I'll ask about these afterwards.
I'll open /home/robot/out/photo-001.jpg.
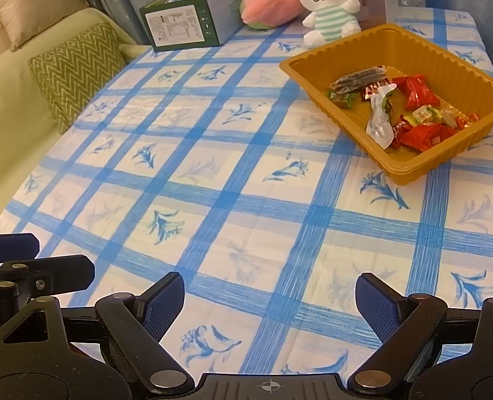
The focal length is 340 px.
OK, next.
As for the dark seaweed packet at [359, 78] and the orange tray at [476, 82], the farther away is the dark seaweed packet.
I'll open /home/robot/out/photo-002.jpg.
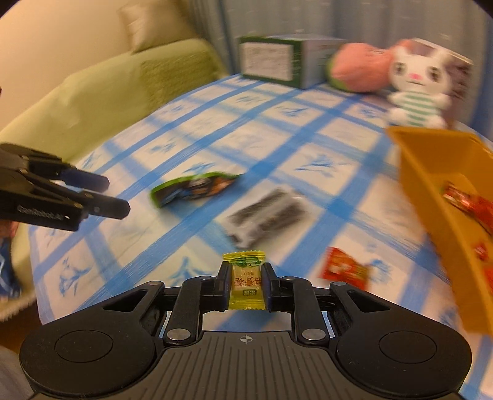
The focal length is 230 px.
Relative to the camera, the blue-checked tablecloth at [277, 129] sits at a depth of 36.4cm.
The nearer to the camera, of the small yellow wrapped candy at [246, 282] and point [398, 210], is the small yellow wrapped candy at [246, 282].
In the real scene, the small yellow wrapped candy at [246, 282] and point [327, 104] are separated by 43.1cm, point to point.
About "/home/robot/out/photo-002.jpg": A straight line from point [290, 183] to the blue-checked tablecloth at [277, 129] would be 13.2cm long.
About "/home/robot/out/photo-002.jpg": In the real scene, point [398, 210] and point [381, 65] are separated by 37.6cm, point to point.
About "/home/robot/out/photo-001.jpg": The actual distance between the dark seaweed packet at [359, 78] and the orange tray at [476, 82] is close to 17.1cm.
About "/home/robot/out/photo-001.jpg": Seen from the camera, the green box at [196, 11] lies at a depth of 68.9cm.
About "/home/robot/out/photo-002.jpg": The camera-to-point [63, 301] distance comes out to 19.2cm.
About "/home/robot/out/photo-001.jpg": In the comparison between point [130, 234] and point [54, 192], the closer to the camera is point [130, 234].
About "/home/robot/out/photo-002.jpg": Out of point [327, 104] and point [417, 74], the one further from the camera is point [327, 104].
